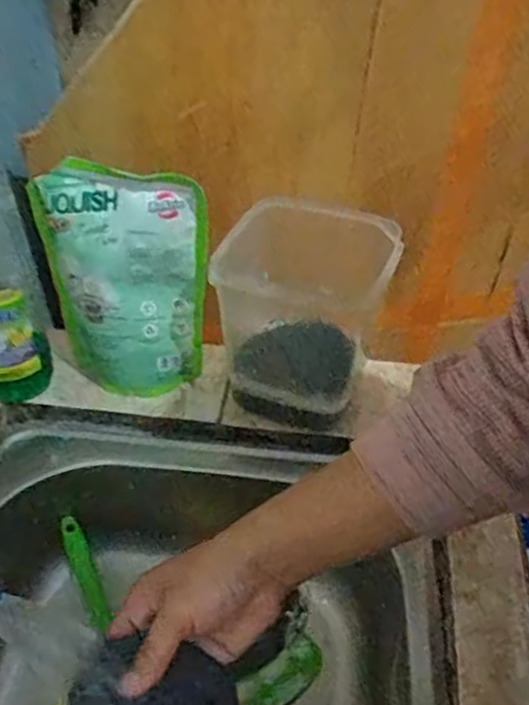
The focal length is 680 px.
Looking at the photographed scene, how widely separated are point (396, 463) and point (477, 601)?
0.15 metres

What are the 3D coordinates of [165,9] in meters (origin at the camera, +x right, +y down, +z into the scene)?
(-0.083, -0.284, 0.589)

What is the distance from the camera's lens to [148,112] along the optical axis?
0.68 metres

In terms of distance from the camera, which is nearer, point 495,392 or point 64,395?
point 495,392

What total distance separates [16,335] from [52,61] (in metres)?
0.44

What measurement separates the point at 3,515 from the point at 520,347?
1.444 ft

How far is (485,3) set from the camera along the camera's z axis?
2.225ft

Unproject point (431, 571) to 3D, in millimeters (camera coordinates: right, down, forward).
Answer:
(127, 167, 503)

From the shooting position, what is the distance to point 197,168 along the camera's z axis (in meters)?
0.72

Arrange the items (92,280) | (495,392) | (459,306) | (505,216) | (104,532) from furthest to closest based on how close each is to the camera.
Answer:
1. (459,306)
2. (505,216)
3. (104,532)
4. (92,280)
5. (495,392)

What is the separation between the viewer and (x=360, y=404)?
0.62 metres

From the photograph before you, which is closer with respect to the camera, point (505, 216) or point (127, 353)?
point (127, 353)

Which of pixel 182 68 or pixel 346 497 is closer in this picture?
pixel 346 497

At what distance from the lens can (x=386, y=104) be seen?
0.71 meters

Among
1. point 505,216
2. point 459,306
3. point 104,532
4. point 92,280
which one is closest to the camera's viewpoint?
point 92,280

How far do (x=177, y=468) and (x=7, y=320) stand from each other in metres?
0.19

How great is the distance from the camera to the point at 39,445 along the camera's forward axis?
1.989 feet

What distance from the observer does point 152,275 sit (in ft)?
1.82

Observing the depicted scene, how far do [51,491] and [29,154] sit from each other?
1.173ft

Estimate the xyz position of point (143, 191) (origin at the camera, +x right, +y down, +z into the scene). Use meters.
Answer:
(-0.090, -0.119, 0.517)

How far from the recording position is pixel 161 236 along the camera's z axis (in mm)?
536

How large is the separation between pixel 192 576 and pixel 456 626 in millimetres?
193

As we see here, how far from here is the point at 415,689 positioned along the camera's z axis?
0.48m
